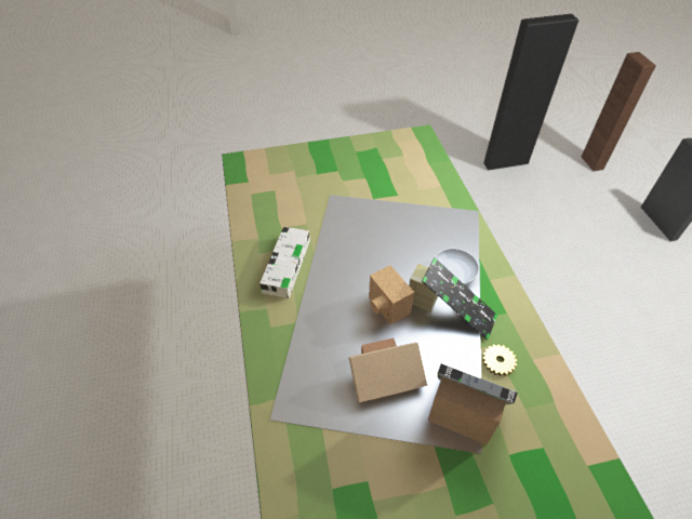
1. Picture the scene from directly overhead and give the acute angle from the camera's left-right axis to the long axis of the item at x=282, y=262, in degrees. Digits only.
77
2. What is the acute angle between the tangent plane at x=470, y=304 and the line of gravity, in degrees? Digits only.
56
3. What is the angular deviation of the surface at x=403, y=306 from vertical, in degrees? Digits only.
0
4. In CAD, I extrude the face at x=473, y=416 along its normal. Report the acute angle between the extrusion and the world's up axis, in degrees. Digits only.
89
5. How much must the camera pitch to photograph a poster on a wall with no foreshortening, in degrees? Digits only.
50
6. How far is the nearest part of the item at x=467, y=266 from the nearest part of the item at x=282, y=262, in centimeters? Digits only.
28
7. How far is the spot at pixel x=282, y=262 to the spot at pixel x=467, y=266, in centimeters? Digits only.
39
